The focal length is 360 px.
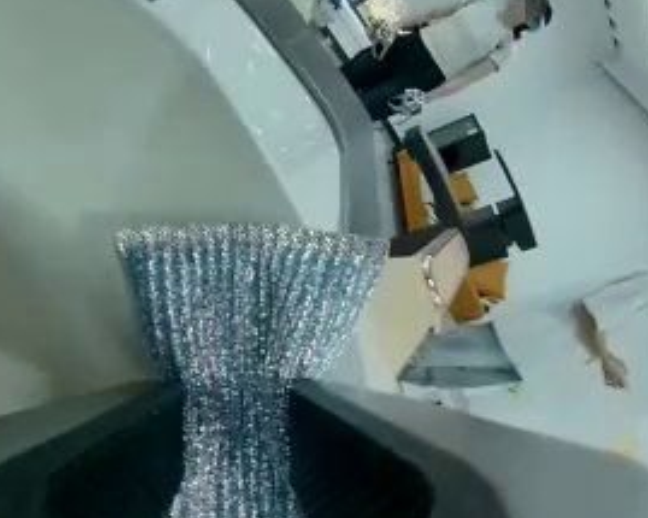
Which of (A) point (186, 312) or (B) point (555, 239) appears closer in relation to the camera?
(A) point (186, 312)

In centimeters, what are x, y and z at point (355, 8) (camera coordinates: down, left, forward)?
(-269.2, -45.6, 346.7)

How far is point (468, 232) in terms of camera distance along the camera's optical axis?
1.137 feet

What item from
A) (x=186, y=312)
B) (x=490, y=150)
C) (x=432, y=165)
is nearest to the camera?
(x=186, y=312)

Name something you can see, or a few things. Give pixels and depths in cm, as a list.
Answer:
- scrubber (242, 312): 10.3 cm

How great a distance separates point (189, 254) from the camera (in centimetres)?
9.8

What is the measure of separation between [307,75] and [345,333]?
465 mm

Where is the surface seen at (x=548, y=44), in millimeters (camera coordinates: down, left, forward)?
(-2231, -2605, 3472)

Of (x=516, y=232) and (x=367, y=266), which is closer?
(x=367, y=266)

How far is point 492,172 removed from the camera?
12.645 ft

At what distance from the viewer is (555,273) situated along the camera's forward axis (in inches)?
115.45

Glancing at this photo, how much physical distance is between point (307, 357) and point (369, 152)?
55.2 centimetres

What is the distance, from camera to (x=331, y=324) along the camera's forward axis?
0.108 meters

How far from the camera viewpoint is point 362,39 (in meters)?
3.635

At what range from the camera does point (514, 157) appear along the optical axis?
375.0 cm

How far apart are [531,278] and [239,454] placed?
3432 millimetres

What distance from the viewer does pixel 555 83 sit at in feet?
12.489

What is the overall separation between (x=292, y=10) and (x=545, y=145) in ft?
12.971
